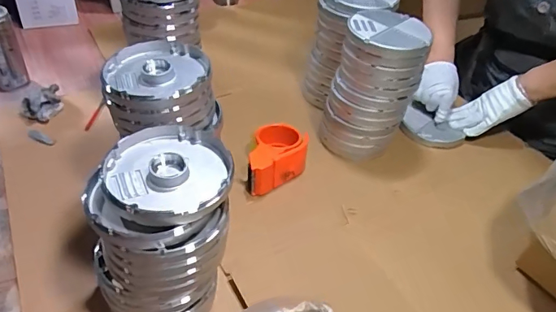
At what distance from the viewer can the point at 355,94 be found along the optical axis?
0.755m

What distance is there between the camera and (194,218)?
1.478ft

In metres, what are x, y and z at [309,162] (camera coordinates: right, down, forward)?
(0.054, 0.011, 0.788)

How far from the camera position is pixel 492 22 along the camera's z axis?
3.213 feet

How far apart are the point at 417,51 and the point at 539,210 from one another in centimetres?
28.2

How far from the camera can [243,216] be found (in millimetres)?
678

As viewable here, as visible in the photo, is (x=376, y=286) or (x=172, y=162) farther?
(x=376, y=286)

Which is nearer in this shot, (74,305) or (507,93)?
(74,305)

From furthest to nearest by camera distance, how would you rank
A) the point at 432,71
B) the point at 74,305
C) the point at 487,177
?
the point at 432,71
the point at 487,177
the point at 74,305

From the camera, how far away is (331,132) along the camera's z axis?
81.3cm

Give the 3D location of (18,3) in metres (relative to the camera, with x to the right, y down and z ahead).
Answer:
(-0.572, -0.336, 0.998)

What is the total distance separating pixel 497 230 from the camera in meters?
0.718

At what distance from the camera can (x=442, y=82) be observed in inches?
34.69

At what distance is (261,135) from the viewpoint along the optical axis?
764mm

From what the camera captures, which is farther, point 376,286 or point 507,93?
point 507,93

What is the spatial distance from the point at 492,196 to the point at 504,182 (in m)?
0.046

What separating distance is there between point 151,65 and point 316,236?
1.093 ft

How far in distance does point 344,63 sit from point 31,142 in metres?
0.555

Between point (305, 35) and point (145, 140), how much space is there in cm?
69.7

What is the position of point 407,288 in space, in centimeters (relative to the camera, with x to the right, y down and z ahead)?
(19.1, 19.6, 66.9)

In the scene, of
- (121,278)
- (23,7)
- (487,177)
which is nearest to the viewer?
(121,278)

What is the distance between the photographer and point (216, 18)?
1.155 m

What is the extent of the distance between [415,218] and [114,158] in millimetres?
474
